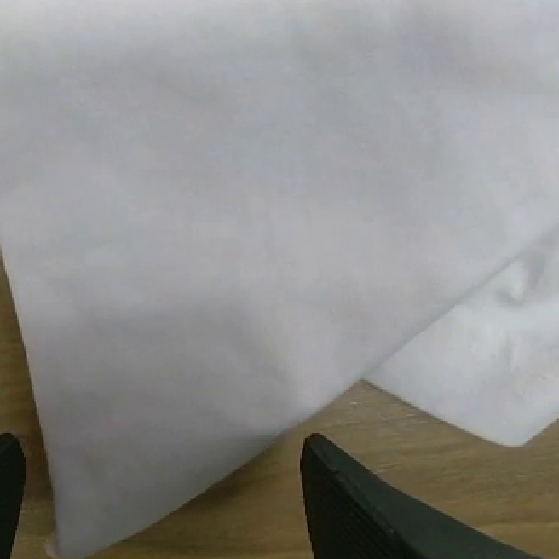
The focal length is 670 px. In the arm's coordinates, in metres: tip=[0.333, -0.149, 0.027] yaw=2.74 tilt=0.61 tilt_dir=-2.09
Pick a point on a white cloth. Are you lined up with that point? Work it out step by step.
White cloth: at (282, 176)
Spot straight below the gripper: (157, 444)
Offset right in the picture ≈ 0.027 m
Offset up in the picture ≈ 0.059 m
Picture right, in the arm's axes = (cos(yaw), sin(yaw)) = (cos(2.74), sin(2.74)) = (-0.920, 0.391)
Picture up, in the arm's axes = (-sin(yaw), cos(yaw)) = (-0.391, -0.920)
Move = offset right · picture right + offset up · picture up = 0.027 · (-0.920, 0.391) + 0.059 · (-0.391, -0.920) = (-0.048, -0.044) m
Goal = tip + move = (0.333, -0.149) + (-0.048, -0.044) = (0.285, -0.193) m
Length of the move = √((-0.048)² + (-0.044)²) = 0.065 m
Lined up (within 0.02 m)? 0.065 ≥ 0.02, so no
